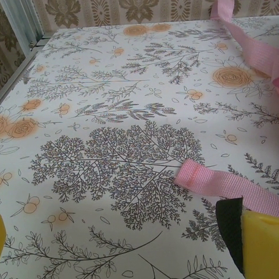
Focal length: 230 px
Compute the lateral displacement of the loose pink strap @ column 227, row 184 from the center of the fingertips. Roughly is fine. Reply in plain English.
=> Maybe 3 inches to the right.
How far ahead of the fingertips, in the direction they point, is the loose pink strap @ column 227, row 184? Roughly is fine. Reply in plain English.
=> Approximately 3 inches.
